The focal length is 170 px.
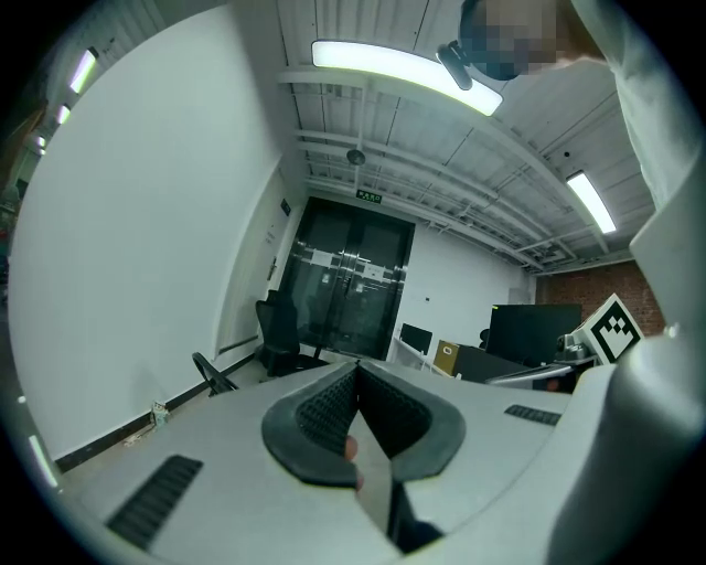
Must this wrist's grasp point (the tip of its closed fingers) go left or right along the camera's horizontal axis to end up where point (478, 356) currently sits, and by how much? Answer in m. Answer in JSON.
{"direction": "right", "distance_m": 0.798}

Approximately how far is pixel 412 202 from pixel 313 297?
2.116m

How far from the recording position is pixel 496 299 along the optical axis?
8.712 ft

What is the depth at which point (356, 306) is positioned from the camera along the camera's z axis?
262.3 cm

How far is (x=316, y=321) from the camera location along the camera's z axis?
101.08 inches

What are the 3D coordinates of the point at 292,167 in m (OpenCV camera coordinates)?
(-0.753, -1.408, 1.774)

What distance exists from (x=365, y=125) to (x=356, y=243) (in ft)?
5.543

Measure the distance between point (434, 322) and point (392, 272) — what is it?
3.619 feet

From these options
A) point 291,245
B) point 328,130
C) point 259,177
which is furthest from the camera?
point 291,245

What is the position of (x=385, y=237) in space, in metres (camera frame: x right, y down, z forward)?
(0.542, -0.718, 2.742)

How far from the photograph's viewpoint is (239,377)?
58.33 inches

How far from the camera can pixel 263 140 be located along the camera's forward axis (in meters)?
1.074

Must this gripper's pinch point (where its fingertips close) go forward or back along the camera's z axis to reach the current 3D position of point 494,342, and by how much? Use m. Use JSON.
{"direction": "forward", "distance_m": 0.775}

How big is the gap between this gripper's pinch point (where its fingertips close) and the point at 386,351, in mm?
2642

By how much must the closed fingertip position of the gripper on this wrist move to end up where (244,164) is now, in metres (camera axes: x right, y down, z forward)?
(-0.861, -0.956, 0.901)

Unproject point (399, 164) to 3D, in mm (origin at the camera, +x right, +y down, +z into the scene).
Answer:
(527, -1310, 1637)

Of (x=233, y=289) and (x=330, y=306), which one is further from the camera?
(x=330, y=306)

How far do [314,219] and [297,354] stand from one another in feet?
7.053

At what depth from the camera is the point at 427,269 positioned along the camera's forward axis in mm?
2650

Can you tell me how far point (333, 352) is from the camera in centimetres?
247.9

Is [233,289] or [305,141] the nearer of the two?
[233,289]

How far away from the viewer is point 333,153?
1691mm

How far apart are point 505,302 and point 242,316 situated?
4.444 meters

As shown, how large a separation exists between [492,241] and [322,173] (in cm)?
303.2

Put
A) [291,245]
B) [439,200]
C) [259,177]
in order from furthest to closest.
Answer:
[291,245] → [439,200] → [259,177]

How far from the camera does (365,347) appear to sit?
8.421 ft

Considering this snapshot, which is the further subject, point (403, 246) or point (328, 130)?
point (403, 246)
